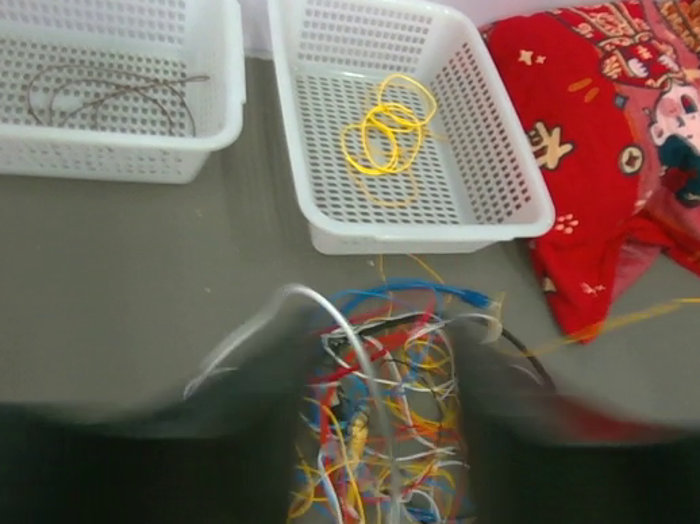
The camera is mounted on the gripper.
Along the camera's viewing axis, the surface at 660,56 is 0.620 m out.
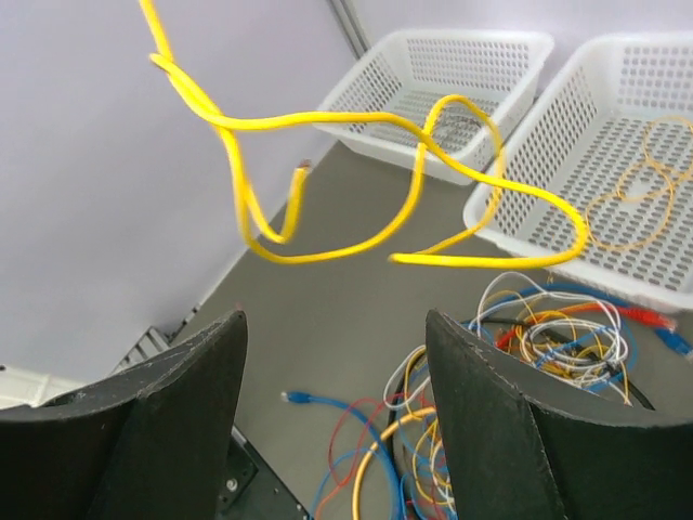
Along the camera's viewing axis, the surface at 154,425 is 0.075 m out.
